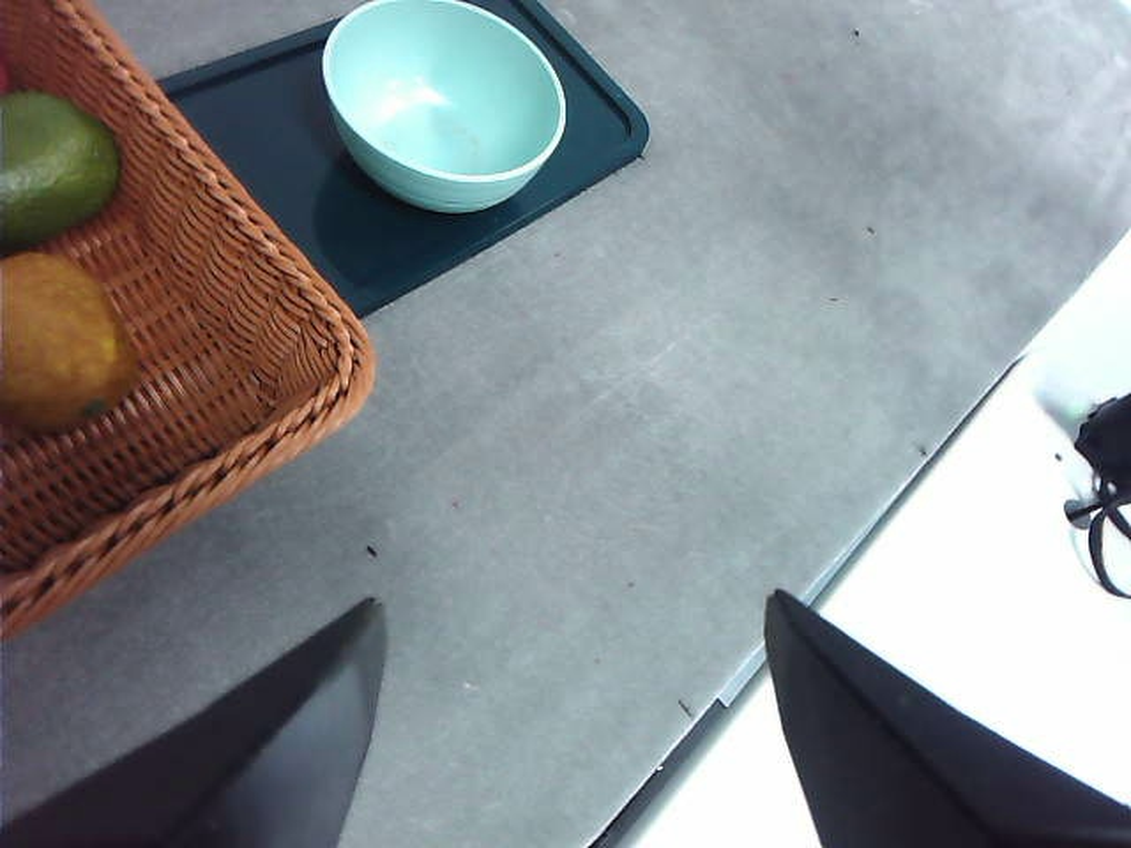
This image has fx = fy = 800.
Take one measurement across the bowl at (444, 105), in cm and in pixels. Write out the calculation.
Real size ≈ 12.1 cm
Edges: (329, 106), (566, 106)
Apparent size = 566 - 329 = 237 px
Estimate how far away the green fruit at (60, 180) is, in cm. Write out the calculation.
Real size ≈ 5.6 cm
Edges: (60, 98), (60, 234)
Apparent size = 234 - 98 = 136 px
Depth = focal length * real size / apparent size = 800 * 5.6 / 136 = 32.9 cm
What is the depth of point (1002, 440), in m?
0.50
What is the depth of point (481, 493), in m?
0.38
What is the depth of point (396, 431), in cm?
38.2
